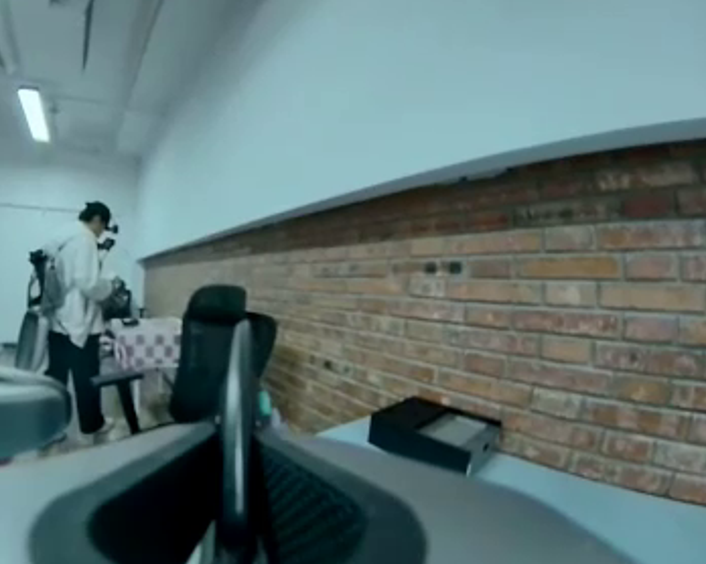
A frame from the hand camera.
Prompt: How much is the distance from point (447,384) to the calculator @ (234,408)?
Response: about 0.81 meters

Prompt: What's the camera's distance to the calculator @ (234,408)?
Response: about 0.10 meters

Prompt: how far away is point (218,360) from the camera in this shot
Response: about 1.16 meters

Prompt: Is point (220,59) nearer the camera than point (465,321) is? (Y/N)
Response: N

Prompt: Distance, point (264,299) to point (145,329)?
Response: about 1.06 meters

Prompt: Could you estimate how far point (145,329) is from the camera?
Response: about 1.73 meters

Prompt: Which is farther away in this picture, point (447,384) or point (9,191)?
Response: point (9,191)

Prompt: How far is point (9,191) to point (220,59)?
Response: about 3.64 meters

